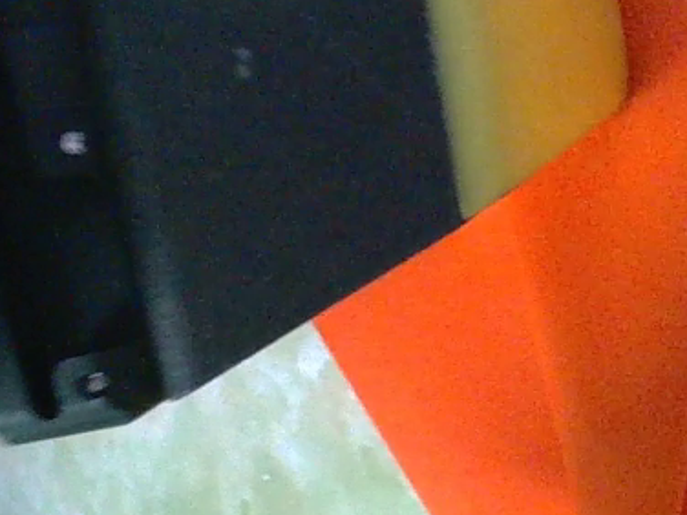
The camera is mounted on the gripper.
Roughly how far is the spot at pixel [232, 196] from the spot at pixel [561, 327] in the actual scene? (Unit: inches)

roughly 2.4 in

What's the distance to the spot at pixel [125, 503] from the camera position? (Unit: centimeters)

roughly 23.2 cm

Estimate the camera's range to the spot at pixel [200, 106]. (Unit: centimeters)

roughly 6.7 cm

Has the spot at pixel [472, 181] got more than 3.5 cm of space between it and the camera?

yes

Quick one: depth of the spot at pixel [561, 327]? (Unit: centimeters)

roughly 10.7 cm

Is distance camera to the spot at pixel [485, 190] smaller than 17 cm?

yes

